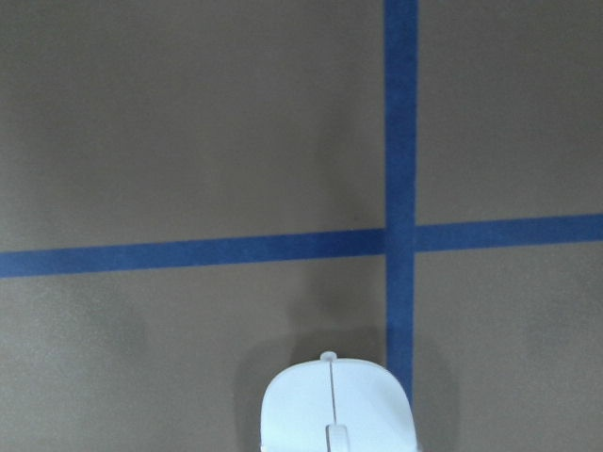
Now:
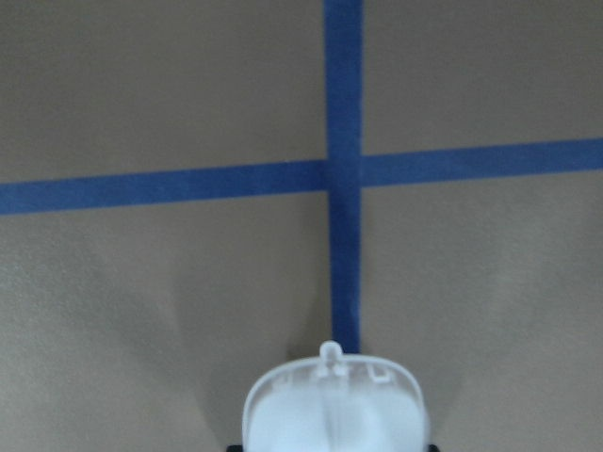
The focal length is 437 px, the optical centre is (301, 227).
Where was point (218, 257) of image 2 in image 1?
[285, 310]
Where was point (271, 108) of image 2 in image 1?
[337, 186]
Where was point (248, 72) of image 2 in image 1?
[319, 157]
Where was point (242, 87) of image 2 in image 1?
[314, 169]
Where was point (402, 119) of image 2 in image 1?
[448, 195]
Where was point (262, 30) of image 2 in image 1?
[332, 125]
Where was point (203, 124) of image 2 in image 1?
[280, 198]
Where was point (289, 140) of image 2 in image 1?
[351, 212]
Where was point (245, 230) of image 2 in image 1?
[310, 287]
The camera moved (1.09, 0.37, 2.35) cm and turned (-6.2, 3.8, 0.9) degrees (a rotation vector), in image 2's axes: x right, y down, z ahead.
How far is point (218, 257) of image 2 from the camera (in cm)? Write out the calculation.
In image 1: (285, 310)
Lens distortion: small
With the camera's turn undone = (285, 310) rotated by (6.2, -3.8, -0.9) degrees = (257, 263)
Parallax in x = 257 − 218 = 39 px
Pixels from centre = 257 − 301 = -44 px
Depth = (focal length × move right − pixels from centre × move ahead) ÷ parallax = (437 × 1.09 − (-44) × 2.35) ÷ 39 = (476.33 − (-103.4)) ÷ 39 = 579.73 ÷ 39 = 14.9 cm
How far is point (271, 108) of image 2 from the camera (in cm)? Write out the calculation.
In image 1: (337, 186)
Lens distortion: small
With the camera's turn undone = (337, 186) rotated by (6.2, -3.8, -0.9) degrees = (307, 137)
Parallax in x = 307 − 271 = 36 px
Pixels from centre = 307 − 301 = 6 px
Depth = (focal length × move right − pixels from centre × move ahead) ÷ parallax = (437 × 1.09 − 6 × 2.35) ÷ 36 = (476.33 − 14.1) ÷ 36 = 462.23 ÷ 36 = 12.8 cm
